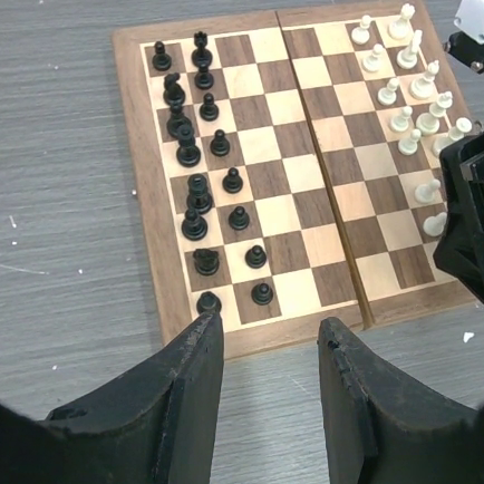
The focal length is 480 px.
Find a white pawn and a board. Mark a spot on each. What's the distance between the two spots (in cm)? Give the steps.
White pawn: at (360, 32), depth ~ 42.5 cm
Board: at (261, 117), depth ~ 39.1 cm
Offset in the image plane ~ 12.2 cm
Depth offset = 42.5 - 39.1 = 3.4 cm
Straight-line distance = sqrt(offset in the image plane**2 + depth offset**2) = sqrt(12.2**2 + 3.4**2) = 12.7 cm
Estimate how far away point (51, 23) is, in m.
0.425
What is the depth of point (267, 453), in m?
0.344
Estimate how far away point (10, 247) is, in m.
0.365
